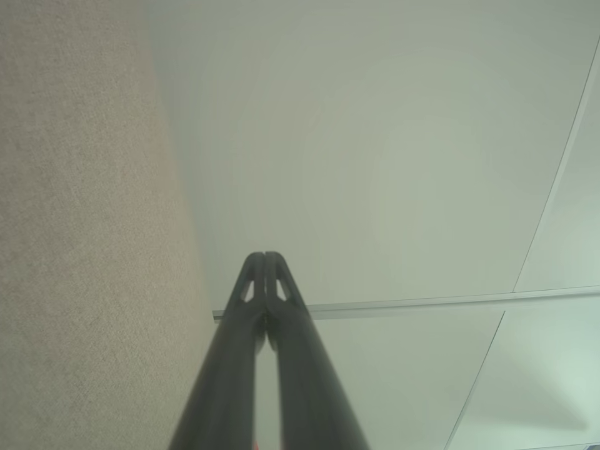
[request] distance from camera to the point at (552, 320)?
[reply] approximately 986 mm
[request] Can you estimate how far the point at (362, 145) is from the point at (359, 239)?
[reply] approximately 262 mm
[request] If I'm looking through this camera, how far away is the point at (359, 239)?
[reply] approximately 884 mm
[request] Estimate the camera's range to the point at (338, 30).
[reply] approximately 634 mm
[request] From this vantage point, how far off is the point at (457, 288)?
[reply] approximately 971 mm
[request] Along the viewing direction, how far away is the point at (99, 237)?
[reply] approximately 214 mm
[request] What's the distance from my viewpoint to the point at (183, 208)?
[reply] approximately 427 mm
